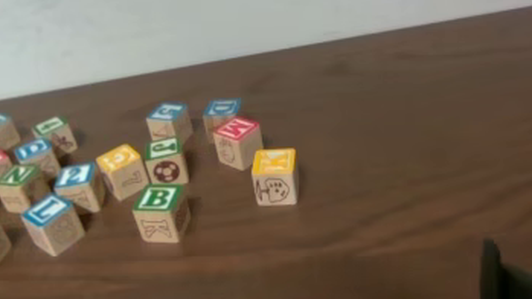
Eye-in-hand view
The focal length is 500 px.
width of the cube at <51, 218> (centimetres)? No need to be exact. Write numbers in words. Answer: Four centimetres
Kindly provide the distance between the cube at <51, 218> and the yellow block at <275, 162>. [centimetres] No need to be exact. Write numbers in words. Answer: Seventeen centimetres
depth of the cube at <51, 218>
[centimetres] No need to be exact. Write numbers in words. Answer: Thirty-six centimetres
Quick one: depth of the yellow block at <275, 162> (centimetres)? No need to be exact. Write numbers in words. Answer: Thirty-seven centimetres
